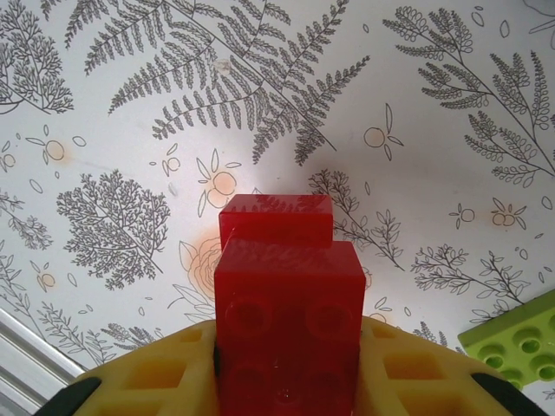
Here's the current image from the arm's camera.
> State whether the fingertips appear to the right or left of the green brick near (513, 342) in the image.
left
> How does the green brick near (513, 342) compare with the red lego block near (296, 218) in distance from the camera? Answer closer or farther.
farther
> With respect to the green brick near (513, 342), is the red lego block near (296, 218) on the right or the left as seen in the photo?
left
